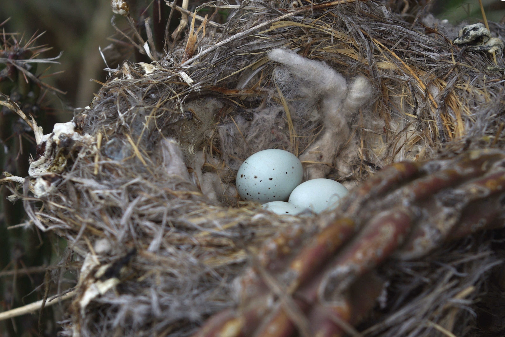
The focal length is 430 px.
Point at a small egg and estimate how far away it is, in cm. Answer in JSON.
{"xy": [268, 176], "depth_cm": 11.0}
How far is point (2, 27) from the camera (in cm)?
11.9
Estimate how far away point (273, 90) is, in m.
0.12
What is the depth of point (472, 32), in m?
0.11
